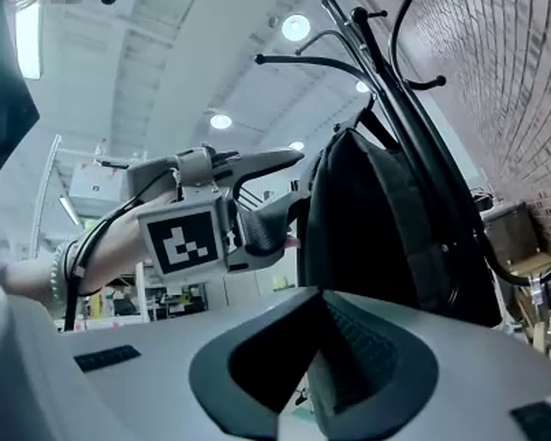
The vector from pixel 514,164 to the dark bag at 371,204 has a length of 171.3 centimeters.
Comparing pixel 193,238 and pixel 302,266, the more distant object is pixel 302,266.
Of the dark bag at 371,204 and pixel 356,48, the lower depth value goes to the dark bag at 371,204.
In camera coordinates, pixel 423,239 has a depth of 18.0 centimeters.
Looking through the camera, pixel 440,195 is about 17.5 centimeters away.
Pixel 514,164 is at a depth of 80.8 centimeters.
